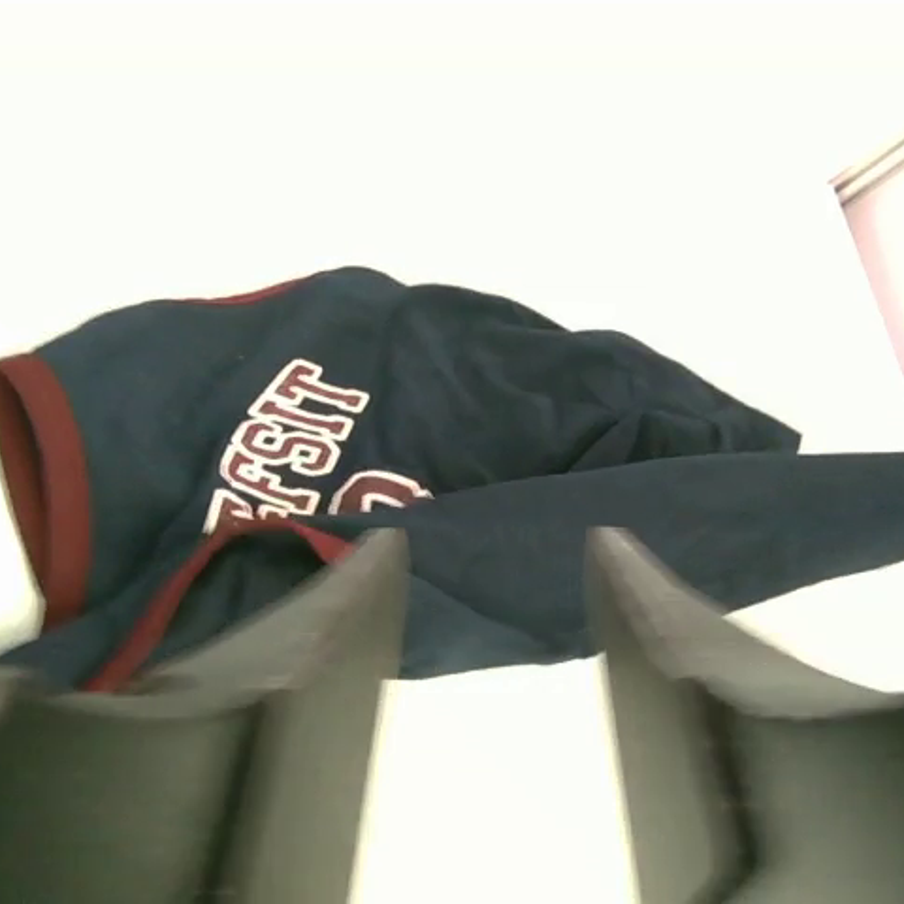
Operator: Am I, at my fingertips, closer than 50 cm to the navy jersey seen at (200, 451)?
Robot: yes
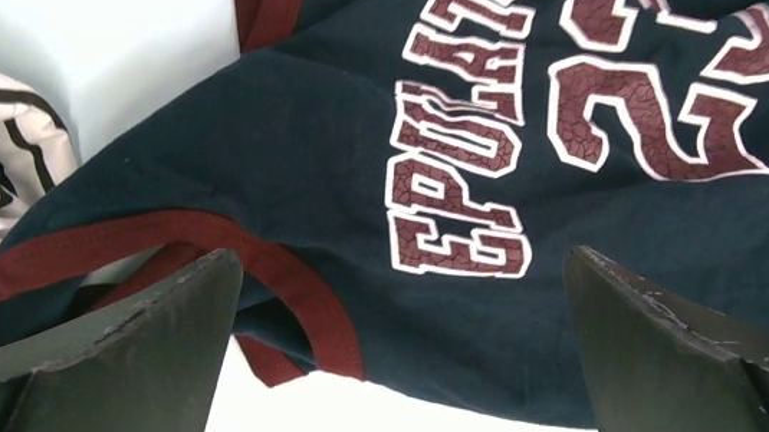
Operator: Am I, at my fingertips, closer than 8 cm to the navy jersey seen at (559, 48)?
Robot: no
